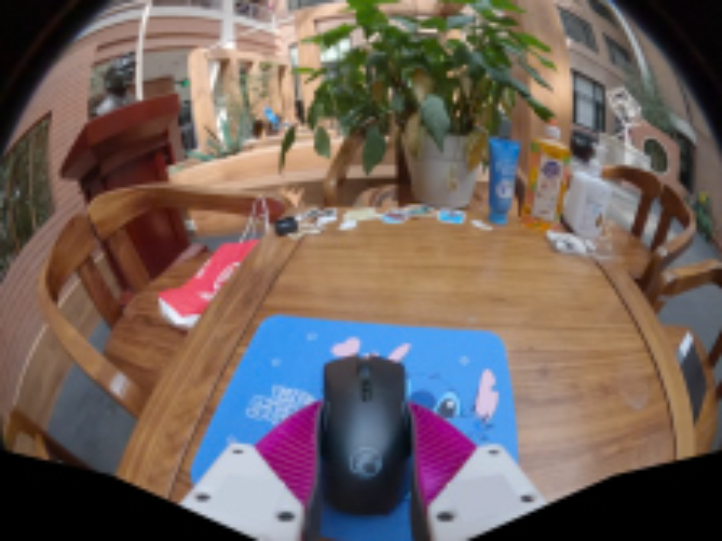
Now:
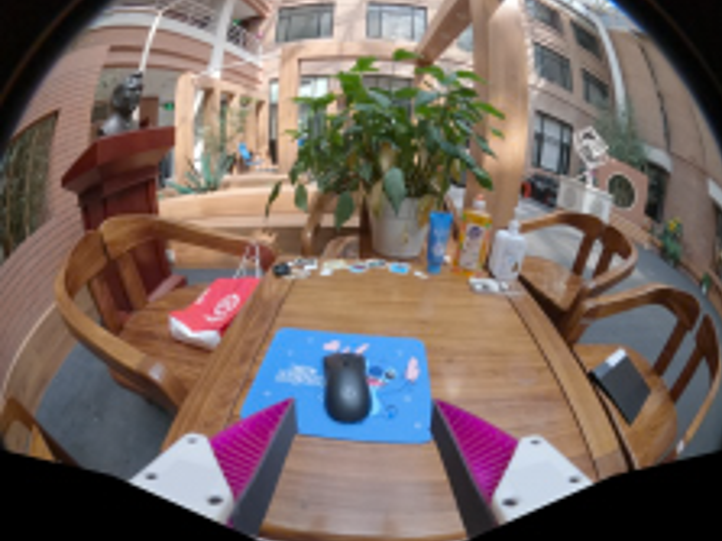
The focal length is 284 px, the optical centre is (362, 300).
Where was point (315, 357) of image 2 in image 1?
[316, 370]
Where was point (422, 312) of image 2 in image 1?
[493, 283]
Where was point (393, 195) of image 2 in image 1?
[434, 128]
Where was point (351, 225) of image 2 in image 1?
[385, 173]
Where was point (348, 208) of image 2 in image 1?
[378, 149]
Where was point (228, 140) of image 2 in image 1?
[252, 106]
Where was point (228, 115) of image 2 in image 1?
[248, 82]
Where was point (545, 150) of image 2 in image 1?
[580, 108]
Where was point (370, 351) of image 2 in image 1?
[414, 357]
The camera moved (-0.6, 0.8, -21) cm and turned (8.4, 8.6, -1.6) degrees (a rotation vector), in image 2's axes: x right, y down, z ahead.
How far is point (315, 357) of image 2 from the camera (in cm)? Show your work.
Same point in image 1: (316, 370)
Lens distortion: small
Corrected for the turn = (316, 370) rotated by (-8.4, -8.6, 1.6) degrees = (264, 418)
Parallax in y = 418 - 357 = 61 px
Pixels from centre = 418 - 300 = 118 px
Depth = (focal length · move down - pixels from centre · move ahead) / parallax = (284 · 0.8 - 118 · (-21)) / 61 = (227.2 - (-2478)) / 61 = 2705.2 / 61 = 44.3 cm
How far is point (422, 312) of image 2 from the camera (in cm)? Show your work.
Same point in image 1: (493, 283)
Lens distortion: too large to triangulate
Estimated depth ≈ 56.8 cm
